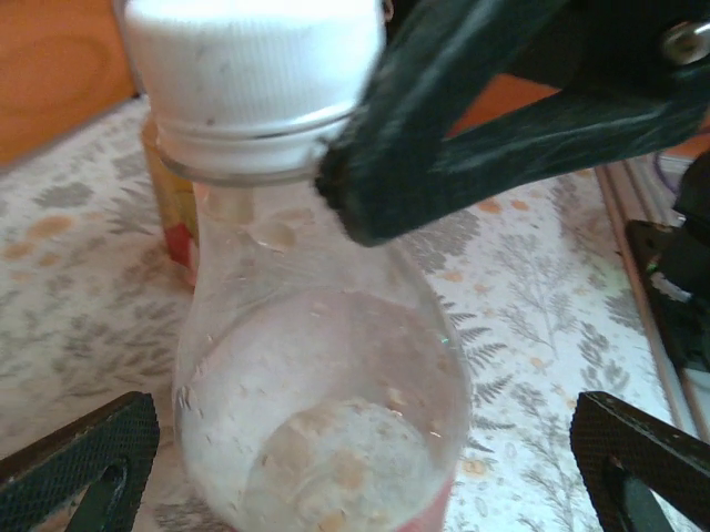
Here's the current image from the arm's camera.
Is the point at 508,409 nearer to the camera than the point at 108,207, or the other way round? The point at 508,409.
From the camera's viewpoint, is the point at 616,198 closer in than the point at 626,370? Nope.
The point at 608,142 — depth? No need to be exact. 7 cm.
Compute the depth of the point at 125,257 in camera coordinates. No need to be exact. 41 cm.
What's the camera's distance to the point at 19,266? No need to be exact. 40 cm.
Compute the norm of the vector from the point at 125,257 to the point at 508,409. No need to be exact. 36 cm.
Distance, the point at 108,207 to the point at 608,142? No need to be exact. 51 cm.
